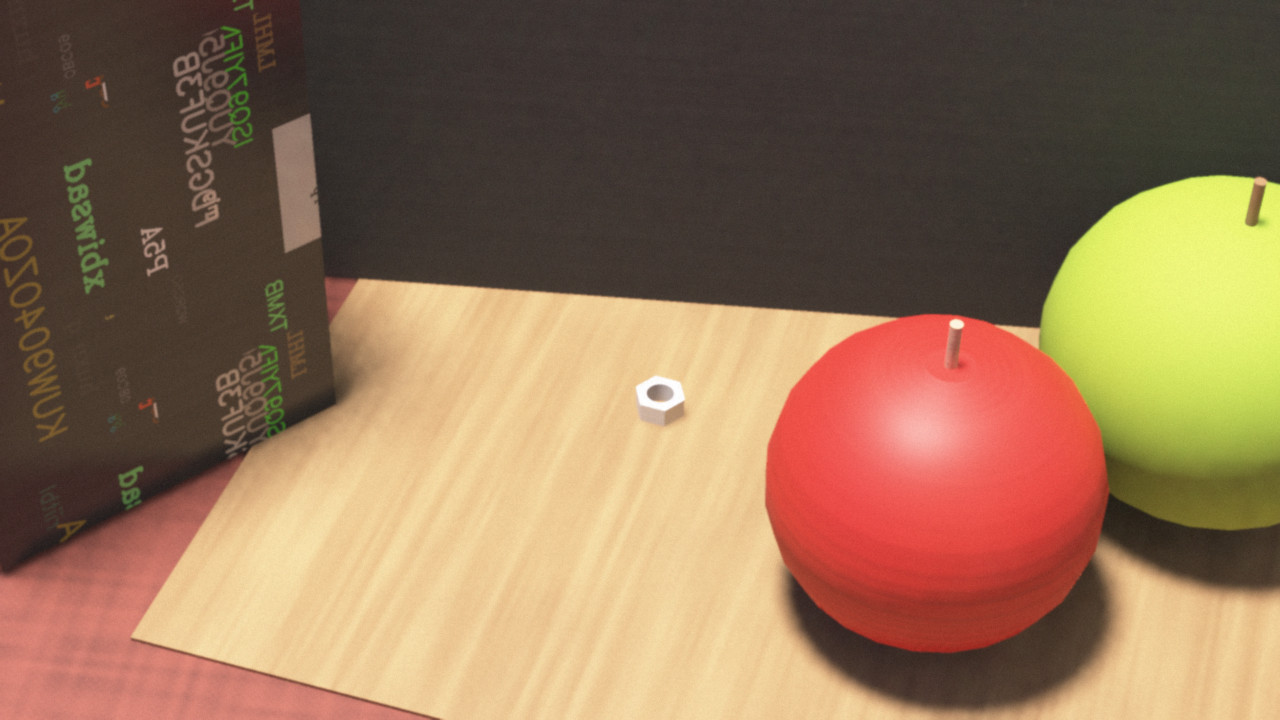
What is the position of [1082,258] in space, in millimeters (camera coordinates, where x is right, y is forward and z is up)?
(89, 482, 20)

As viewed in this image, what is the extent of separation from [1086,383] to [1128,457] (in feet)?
0.055

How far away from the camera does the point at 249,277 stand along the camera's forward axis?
485 mm

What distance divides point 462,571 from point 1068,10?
6.64 inches

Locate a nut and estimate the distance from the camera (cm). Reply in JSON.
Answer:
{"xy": [660, 393], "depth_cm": 52.5}

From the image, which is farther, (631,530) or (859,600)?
(631,530)

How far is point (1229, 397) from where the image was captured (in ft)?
1.495

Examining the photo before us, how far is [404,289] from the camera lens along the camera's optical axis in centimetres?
55.4

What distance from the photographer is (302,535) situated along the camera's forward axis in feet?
1.621

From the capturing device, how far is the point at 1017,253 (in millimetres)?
533

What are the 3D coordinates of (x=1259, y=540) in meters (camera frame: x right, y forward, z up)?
(0.129, 0.498, -0.038)

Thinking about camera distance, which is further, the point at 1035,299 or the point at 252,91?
the point at 1035,299

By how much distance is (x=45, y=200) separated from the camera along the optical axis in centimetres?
44.0

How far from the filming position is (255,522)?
49.7cm

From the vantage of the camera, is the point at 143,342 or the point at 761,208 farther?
the point at 761,208

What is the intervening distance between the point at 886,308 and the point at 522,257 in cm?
8.4

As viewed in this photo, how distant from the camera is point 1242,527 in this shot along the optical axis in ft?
1.579

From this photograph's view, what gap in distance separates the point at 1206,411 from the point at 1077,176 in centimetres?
7.9
